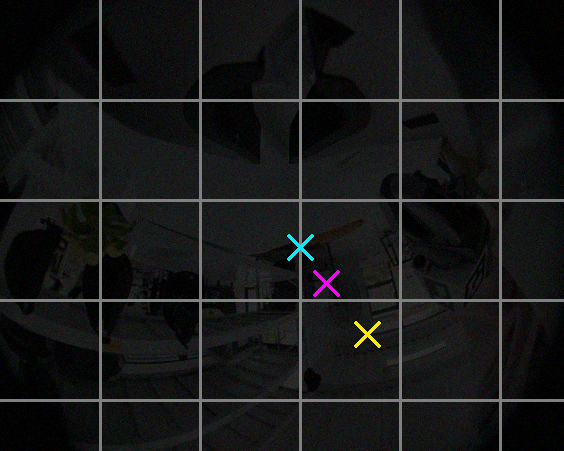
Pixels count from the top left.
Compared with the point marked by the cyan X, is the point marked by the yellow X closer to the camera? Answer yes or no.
no
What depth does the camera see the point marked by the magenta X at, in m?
3.65
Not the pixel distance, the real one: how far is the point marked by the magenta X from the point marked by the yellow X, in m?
1.94
